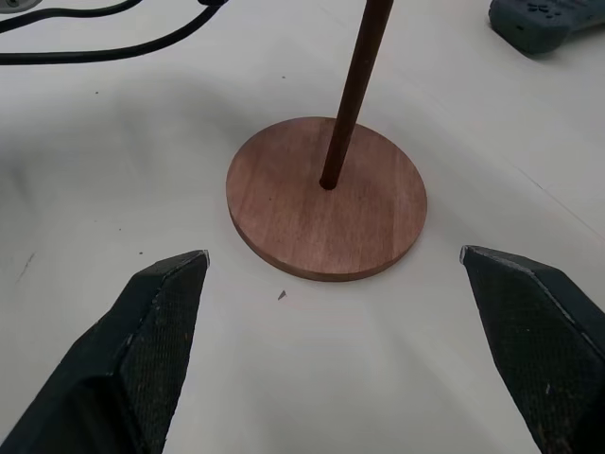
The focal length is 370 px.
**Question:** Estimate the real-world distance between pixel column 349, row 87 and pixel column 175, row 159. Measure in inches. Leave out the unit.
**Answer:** 5.6

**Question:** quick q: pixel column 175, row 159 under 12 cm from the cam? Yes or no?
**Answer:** No

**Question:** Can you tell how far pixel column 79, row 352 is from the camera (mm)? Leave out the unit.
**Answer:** 60

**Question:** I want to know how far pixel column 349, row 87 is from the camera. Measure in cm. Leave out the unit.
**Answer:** 19.4

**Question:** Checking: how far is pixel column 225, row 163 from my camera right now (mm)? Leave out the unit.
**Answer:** 277

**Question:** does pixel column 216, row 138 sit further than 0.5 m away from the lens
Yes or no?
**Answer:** No

